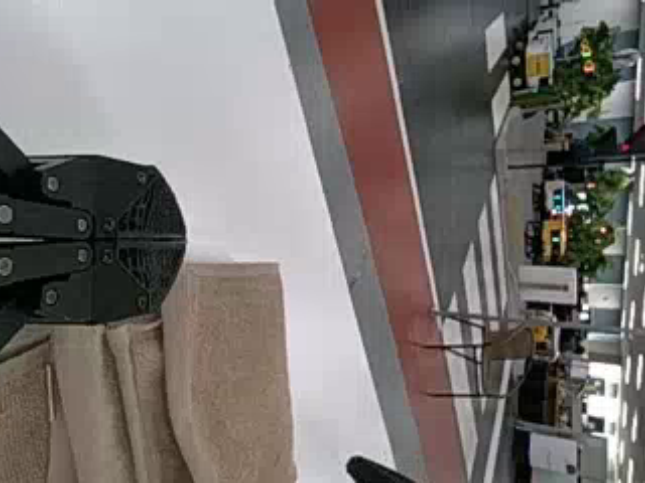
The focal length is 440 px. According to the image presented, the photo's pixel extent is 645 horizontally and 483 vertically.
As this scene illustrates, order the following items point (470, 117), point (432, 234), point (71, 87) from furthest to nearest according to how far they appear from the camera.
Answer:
point (470, 117) > point (432, 234) > point (71, 87)

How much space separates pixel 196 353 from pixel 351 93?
2287mm

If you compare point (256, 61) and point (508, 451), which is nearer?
point (256, 61)

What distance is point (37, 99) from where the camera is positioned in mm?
229

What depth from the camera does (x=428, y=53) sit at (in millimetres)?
3619

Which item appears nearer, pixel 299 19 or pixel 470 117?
pixel 299 19

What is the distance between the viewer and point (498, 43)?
6991 millimetres

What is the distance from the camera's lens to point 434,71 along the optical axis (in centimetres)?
377.8

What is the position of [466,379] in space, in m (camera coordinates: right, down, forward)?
(1.594, 1.527, 4.791)

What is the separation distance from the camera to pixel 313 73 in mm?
2014

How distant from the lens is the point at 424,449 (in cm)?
352.5

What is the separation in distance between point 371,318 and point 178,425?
7.841 feet

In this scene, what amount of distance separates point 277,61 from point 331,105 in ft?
6.038

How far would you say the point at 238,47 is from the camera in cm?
36.0

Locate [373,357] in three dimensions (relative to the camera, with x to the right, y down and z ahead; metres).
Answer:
(0.311, 0.701, 2.639)

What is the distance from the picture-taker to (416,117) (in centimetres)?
333.8

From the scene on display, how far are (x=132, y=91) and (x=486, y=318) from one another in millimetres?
3477

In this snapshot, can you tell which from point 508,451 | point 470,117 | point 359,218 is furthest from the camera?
point 508,451

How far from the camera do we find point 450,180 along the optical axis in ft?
13.901

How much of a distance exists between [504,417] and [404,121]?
19.881 feet

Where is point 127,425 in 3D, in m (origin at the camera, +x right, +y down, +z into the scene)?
(-0.109, 0.103, 0.245)

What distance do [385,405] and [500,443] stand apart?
5.200 metres

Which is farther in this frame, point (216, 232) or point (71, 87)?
point (216, 232)
